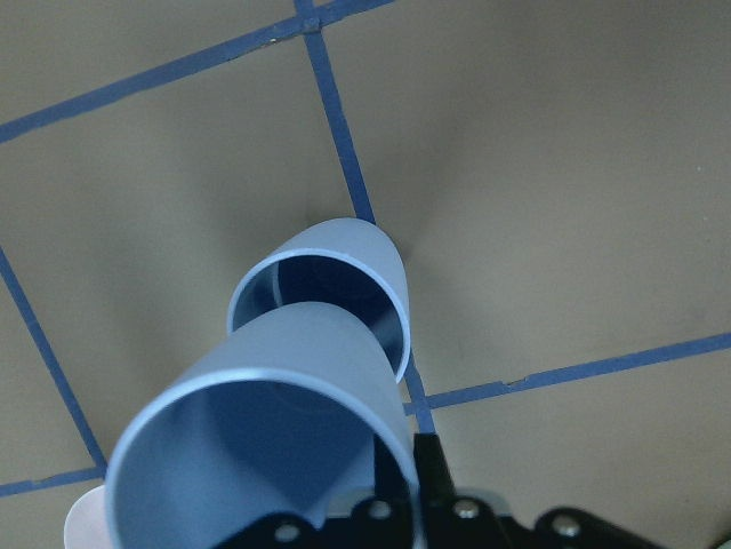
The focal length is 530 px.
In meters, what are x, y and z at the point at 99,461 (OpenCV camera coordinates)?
(-0.194, 0.135, 0.385)

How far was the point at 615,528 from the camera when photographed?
0.105 m

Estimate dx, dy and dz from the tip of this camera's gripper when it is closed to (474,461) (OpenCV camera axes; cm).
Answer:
(5.9, 6.4, 18.9)

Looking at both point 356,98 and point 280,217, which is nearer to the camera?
point 356,98

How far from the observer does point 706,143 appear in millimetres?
276

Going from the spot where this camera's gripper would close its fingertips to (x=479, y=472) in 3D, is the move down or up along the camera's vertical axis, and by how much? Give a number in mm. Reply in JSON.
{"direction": "down", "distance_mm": 72}

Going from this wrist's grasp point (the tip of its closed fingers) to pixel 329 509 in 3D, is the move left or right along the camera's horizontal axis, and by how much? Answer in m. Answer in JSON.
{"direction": "left", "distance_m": 0.021}

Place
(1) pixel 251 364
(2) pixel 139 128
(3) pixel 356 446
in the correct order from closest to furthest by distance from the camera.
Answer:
(1) pixel 251 364 < (3) pixel 356 446 < (2) pixel 139 128

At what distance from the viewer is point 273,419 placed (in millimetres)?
216

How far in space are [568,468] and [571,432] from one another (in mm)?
27

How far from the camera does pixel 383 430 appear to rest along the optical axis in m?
0.134

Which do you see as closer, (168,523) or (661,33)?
(168,523)

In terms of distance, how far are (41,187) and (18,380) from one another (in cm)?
14.3

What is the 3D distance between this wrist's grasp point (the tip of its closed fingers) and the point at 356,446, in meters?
0.042

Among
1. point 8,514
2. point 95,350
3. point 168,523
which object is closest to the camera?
point 168,523

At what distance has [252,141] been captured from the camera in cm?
30.2

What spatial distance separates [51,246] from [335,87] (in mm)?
206

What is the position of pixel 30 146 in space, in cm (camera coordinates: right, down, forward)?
(-20.2, -7.7, 31.6)

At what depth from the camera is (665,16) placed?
0.856ft

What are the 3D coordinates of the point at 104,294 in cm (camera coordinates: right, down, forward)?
(-16.9, 1.2, 34.2)

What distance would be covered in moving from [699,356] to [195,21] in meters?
0.343

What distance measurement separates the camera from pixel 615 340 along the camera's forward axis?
314 millimetres

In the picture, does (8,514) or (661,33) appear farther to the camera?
(8,514)

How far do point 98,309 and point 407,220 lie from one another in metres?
0.210

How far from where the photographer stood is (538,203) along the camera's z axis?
0.295 metres

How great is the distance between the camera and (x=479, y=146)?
28.9 centimetres

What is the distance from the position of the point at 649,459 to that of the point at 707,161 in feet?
0.607
